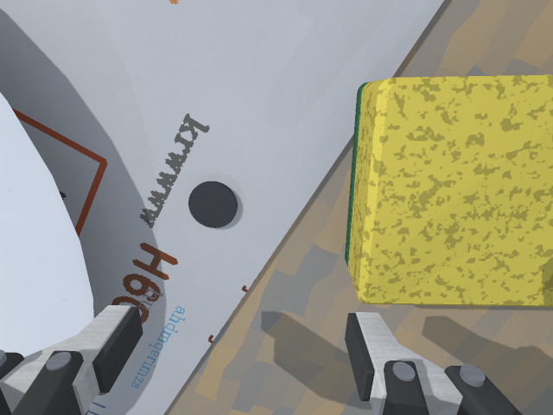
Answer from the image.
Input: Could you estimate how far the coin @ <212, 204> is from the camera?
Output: Its depth is about 113mm.
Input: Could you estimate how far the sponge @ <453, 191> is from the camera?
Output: Its depth is about 81mm.
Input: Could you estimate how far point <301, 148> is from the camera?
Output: Its depth is about 106mm.
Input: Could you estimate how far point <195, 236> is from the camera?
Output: Its depth is about 120mm.
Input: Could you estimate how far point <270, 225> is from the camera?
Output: Its depth is about 117mm.
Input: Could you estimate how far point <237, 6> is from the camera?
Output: Its depth is about 92mm.
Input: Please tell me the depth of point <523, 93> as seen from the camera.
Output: I'd say 72mm.
